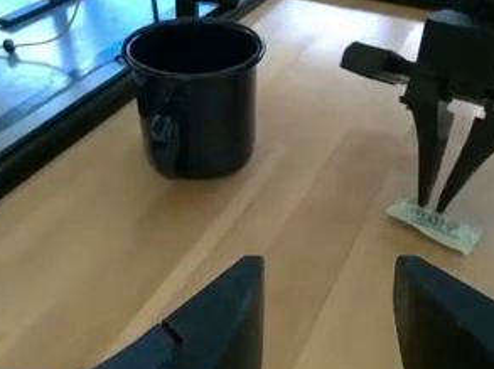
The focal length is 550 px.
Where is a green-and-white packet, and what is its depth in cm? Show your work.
Position in the image: (457, 236)
Opposite edges: (392, 206), (476, 243)
Size in pixels = √((476 − 392)² + (243 − 206)²) = 92 px
Actual size ≈ 6.2 cm
Distance = focal length × actual size ÷ size in pixels = 550 × 6.2 ÷ 92 = 37.1 cm
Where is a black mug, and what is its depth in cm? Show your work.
Position in the image: (193, 56)
Opposite edges: (193, 19), (193, 177)
Size in pixels = 177 − 19 = 158 px
Actual size ≈ 12.6 cm
Distance = focal length × actual size ÷ size in pixels = 550 × 12.6 ÷ 158 = 43.9 cm
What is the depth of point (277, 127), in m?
0.475
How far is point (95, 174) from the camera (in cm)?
41.0
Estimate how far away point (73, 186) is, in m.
0.398
